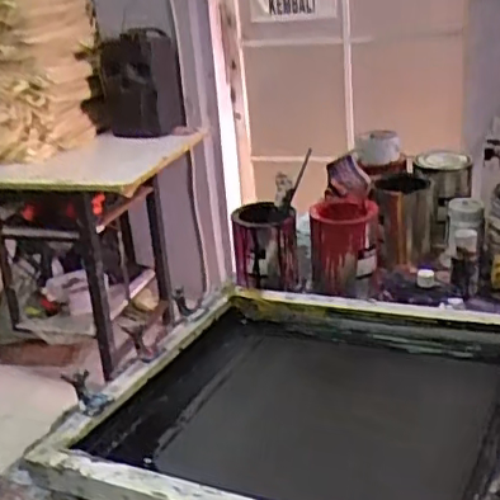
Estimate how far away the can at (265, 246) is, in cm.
121.8
